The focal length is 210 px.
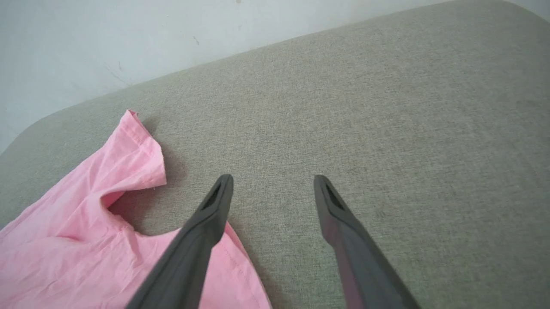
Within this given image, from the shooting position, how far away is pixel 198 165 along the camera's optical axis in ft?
0.74

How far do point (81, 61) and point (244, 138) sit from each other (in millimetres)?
584

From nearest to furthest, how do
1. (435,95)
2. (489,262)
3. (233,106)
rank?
1. (489,262)
2. (435,95)
3. (233,106)

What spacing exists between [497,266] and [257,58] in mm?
351

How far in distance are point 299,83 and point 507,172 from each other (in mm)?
208

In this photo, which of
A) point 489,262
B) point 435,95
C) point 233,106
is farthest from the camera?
point 233,106

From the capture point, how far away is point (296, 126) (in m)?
0.22

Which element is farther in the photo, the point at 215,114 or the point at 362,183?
the point at 215,114

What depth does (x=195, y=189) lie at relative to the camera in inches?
8.25

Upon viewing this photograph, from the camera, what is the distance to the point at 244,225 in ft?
0.59

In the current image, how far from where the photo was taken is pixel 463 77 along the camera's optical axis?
210 mm

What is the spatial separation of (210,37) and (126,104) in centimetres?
23.8

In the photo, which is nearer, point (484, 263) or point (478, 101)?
point (484, 263)

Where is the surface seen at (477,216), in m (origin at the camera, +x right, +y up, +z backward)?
(0.143, -0.045, -0.142)

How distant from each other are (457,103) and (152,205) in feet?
1.03

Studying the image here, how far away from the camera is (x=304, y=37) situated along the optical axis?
34.2cm

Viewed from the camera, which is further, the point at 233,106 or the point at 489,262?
the point at 233,106

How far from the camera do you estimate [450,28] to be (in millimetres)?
264

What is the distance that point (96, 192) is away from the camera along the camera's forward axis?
0.22 metres

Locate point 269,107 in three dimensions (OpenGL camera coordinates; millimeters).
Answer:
(-5, 54, -250)

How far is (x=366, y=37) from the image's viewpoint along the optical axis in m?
0.29

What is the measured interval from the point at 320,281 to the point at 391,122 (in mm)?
152

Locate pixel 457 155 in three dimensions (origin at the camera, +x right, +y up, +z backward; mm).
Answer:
(150, -2, -168)
